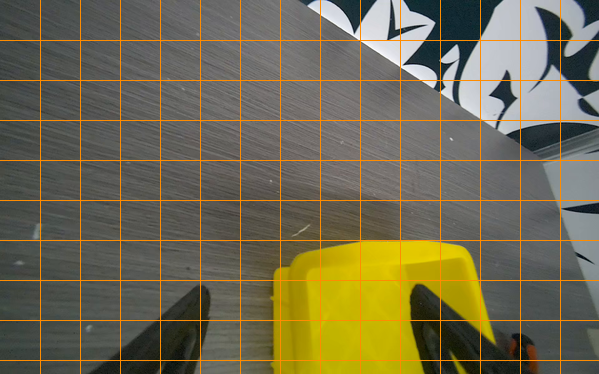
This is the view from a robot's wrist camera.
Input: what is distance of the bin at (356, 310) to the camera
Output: The depth is 21.0 cm.
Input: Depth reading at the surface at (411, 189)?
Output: Roughly 31.1 cm from the viewpoint.
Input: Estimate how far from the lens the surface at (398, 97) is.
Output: Its depth is about 38.7 cm.
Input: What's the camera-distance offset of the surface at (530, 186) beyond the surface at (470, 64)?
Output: 7.8 cm more distance.
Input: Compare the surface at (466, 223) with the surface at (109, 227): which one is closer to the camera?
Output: That's the surface at (109, 227).
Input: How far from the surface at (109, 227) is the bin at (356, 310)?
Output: ~22.4 cm
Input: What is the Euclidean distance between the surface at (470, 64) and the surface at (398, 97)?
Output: It comes to 20.5 cm.
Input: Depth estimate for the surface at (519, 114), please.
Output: 52.7 cm, roughly.
